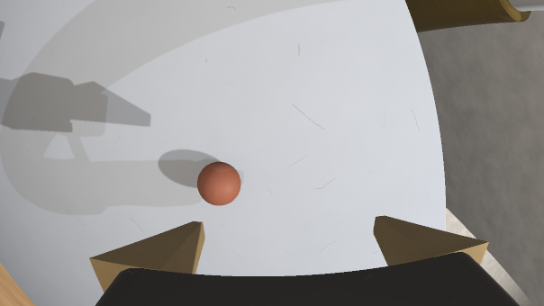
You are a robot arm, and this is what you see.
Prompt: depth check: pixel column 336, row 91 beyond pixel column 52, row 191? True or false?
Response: False.

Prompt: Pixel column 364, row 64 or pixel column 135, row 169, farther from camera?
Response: Pixel column 135, row 169.

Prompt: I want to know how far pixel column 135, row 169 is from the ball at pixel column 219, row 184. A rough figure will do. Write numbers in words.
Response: Eleven centimetres.

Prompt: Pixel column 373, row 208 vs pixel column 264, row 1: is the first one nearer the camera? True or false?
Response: False.

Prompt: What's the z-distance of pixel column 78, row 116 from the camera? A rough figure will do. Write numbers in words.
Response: Twenty-two centimetres.

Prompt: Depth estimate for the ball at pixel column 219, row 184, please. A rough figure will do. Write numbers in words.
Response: Twenty centimetres.

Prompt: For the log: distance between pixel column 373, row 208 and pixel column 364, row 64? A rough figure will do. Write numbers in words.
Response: Fifteen centimetres.

